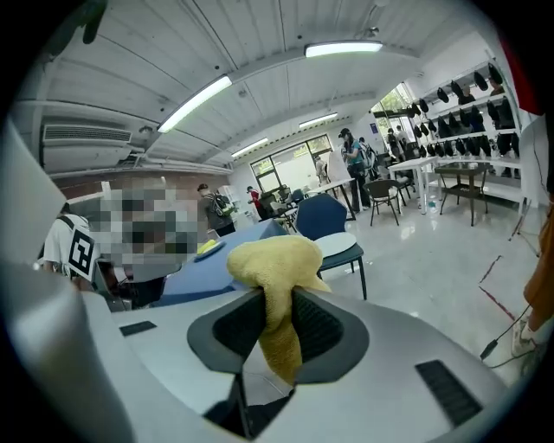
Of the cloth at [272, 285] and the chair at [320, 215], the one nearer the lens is the cloth.
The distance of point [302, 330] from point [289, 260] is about 6.1 centimetres.
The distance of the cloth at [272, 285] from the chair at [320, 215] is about 113.9 centimetres.
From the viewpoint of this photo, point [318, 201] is 117.4 centimetres away.
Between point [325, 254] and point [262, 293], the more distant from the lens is point [325, 254].
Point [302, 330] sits 8.9 centimetres from the camera.
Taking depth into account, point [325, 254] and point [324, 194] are 56.2 centimetres apart.
